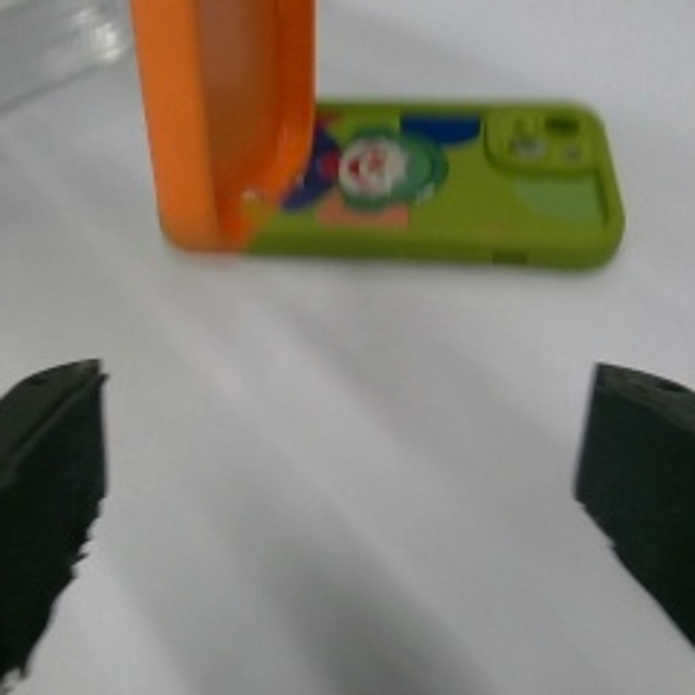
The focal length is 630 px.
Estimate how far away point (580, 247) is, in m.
0.191
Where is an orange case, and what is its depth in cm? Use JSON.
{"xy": [224, 50], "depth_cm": 18.6}
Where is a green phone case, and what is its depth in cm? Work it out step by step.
Location: (458, 180)
Endpoints: (296, 183), (615, 183)
Size in pixels = 615 - 296 = 319 px
Real size ≈ 10.4 cm
Distance = focal length × real size / size in pixels = 630 × 10.4 / 319 = 20.5 cm
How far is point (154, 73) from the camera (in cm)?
17.7
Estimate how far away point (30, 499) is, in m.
0.071
